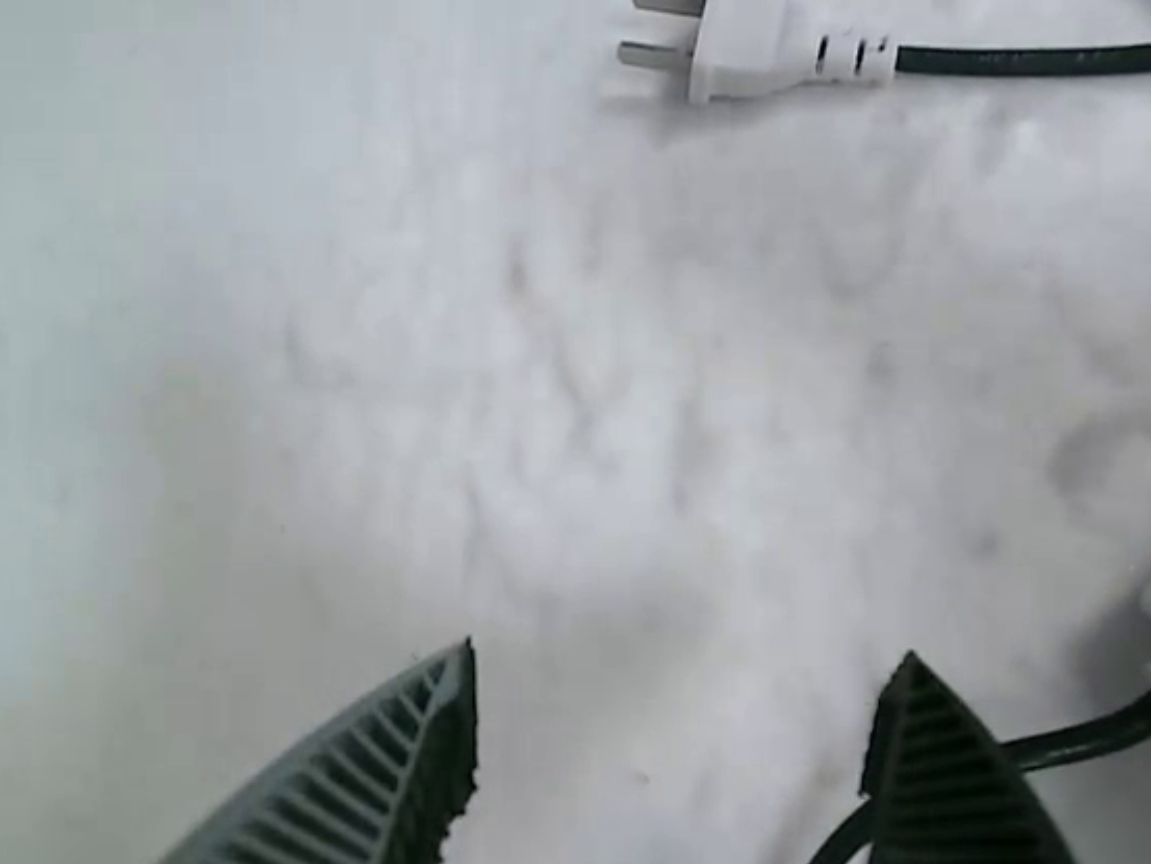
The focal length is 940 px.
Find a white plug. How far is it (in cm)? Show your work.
Location: (746, 53)
Edge pixels: (619, 52), (896, 52)
Apparent span = 896 - 619 = 277 px
Physical span ~ 5.4 cm
Distance = focal length * physical span / apparent span = 940 * 5.4 / 277 = 18.3 cm
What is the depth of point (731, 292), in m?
0.181
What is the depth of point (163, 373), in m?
0.210
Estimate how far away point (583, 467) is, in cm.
18.1
